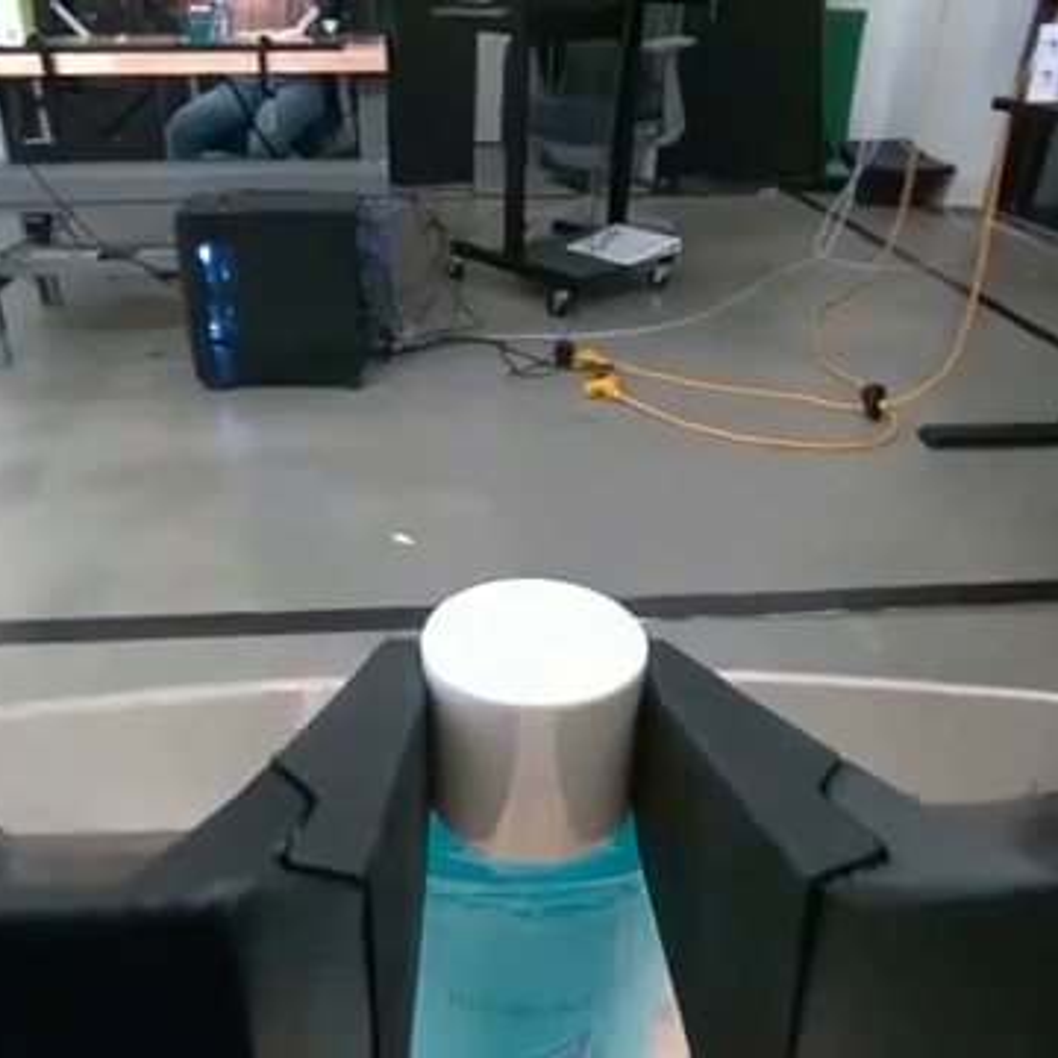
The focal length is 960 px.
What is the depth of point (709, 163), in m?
4.741
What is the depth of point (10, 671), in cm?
160.0
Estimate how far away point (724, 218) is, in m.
4.299
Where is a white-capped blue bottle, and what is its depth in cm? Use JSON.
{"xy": [545, 959], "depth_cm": 9.9}
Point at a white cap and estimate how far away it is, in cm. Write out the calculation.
Pixel: (530, 645)
Edge pixels: (534, 580), (534, 859)
Span in pixels = 859 − 580 = 279 px
Real span ≈ 2.9 cm
Depth = focal length × real span ÷ span in pixels = 960 × 2.9 ÷ 279 = 10.0 cm
